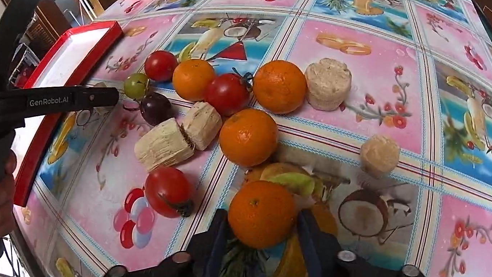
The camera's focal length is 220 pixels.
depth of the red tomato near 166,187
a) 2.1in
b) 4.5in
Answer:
b)
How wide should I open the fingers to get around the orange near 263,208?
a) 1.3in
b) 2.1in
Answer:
a)
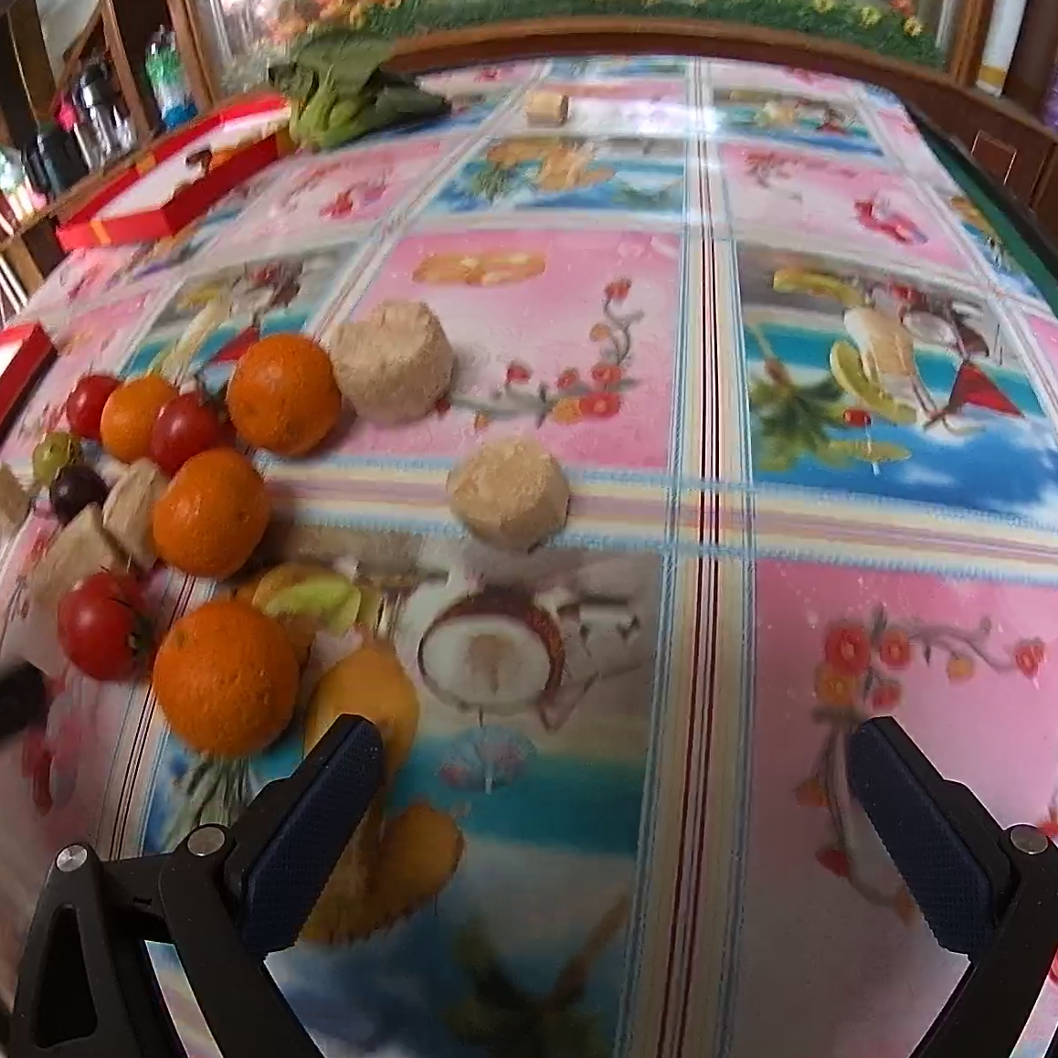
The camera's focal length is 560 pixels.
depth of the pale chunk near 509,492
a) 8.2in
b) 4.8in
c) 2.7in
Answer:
b)
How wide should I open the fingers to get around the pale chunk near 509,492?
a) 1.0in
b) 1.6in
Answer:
a)
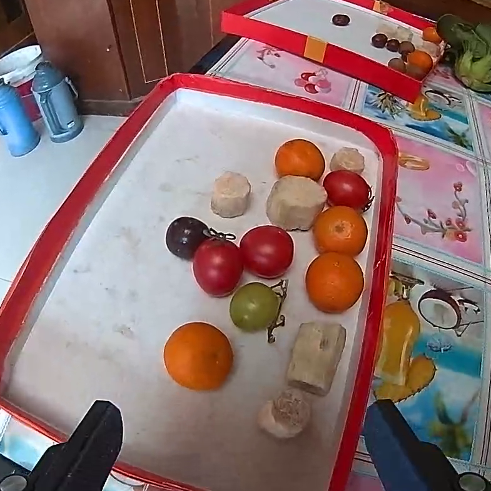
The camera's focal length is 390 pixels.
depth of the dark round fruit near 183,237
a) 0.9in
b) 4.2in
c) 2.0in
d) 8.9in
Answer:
d)
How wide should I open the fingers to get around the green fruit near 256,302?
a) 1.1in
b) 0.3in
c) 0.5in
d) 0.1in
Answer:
a)
